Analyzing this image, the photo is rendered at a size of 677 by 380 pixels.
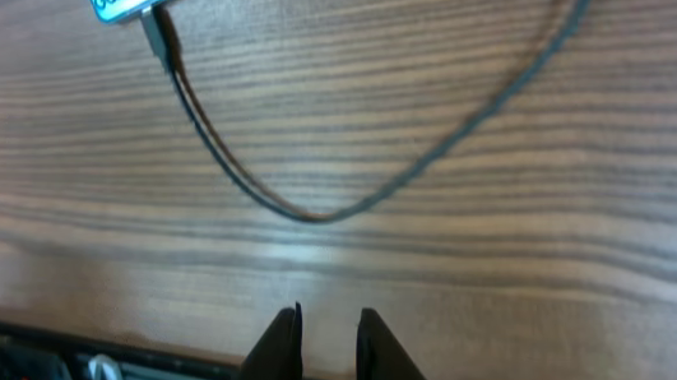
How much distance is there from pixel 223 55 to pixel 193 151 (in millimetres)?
63

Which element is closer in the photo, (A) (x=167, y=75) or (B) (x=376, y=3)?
(B) (x=376, y=3)

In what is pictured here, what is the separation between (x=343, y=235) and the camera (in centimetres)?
23.7

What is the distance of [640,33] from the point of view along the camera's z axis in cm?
15.9

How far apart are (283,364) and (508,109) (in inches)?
6.18

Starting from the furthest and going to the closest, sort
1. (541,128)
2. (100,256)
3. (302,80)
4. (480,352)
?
(100,256)
(480,352)
(302,80)
(541,128)

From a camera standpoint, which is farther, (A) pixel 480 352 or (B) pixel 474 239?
(A) pixel 480 352

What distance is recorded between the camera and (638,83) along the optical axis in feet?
0.543

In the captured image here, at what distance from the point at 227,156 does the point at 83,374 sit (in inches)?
9.92

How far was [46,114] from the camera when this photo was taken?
0.282 meters

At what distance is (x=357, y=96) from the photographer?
0.672 feet

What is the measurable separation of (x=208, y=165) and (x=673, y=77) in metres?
0.230

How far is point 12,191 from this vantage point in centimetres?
32.6

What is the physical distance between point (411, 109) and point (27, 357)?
394 mm

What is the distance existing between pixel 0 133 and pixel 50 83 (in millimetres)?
79

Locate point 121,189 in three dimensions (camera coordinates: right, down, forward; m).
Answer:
(-0.151, -0.001, 0.283)

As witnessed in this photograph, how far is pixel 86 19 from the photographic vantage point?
242mm

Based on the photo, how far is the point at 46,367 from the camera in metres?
0.350

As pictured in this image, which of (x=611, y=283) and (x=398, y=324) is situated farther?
(x=398, y=324)

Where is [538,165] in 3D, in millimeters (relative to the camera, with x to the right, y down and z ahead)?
(91, -11, 189)

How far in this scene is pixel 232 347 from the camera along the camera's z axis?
0.304 metres

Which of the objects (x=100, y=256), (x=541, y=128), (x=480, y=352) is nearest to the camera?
(x=541, y=128)

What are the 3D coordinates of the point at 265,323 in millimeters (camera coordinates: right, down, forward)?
(-50, 91, 283)
